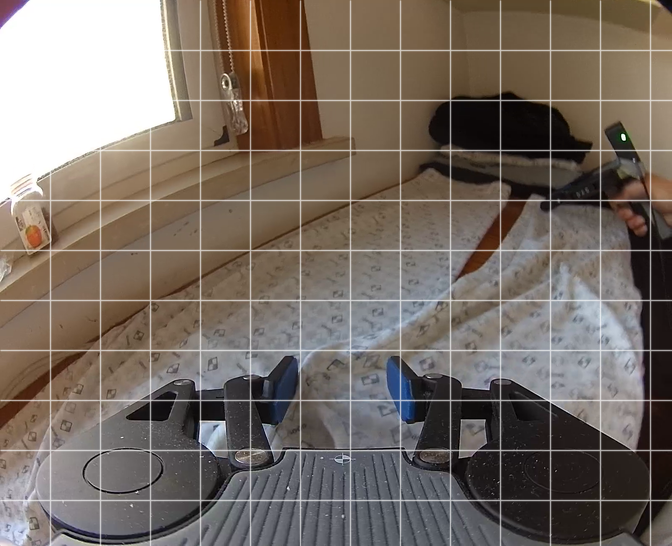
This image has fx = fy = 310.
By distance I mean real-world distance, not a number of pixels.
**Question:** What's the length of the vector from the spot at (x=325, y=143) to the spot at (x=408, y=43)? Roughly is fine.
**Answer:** The distance separating the spot at (x=325, y=143) and the spot at (x=408, y=43) is roughly 0.34 m.

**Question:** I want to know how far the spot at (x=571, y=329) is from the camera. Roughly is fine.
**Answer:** The z-distance from the camera to the spot at (x=571, y=329) is 0.19 m.

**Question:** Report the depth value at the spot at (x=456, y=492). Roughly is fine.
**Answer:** The spot at (x=456, y=492) appears at a camera distance of 0.05 m.

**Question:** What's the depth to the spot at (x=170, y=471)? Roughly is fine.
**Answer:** The depth of the spot at (x=170, y=471) is 0.05 m.

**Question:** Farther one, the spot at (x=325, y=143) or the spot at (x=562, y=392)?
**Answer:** Checking the spot at (x=325, y=143) against the spot at (x=562, y=392), the farther from the camera turns out to be the spot at (x=325, y=143).

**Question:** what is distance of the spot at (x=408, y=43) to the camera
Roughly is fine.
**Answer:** In this image, the depth of the spot at (x=408, y=43) is roughly 0.47 m.

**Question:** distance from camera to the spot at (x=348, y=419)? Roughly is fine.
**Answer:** The distance between the lens and the spot at (x=348, y=419) is 0.14 m.

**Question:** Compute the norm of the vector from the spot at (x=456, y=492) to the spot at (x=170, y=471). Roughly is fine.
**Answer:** distance from the spot at (x=456, y=492) to the spot at (x=170, y=471) is roughly 0.06 m

